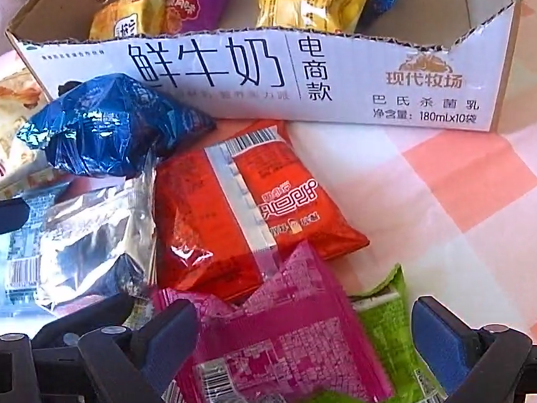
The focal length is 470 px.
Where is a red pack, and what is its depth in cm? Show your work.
Pixel: (236, 203)
Endpoints: (161, 246), (317, 181)
Span in pixels = √((317 - 161)² + (246 - 181)²) = 169 px
Physical span ≈ 7.5 cm
Distance from the camera = focal length · physical span / span in pixels = 470 · 7.5 / 169 = 20.9 cm
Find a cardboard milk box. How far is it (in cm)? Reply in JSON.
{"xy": [431, 62], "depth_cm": 20.0}
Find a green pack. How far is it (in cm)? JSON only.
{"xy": [383, 308], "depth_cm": 18.6}
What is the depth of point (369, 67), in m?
0.21
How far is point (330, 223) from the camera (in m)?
0.20
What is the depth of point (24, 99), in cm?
26.9
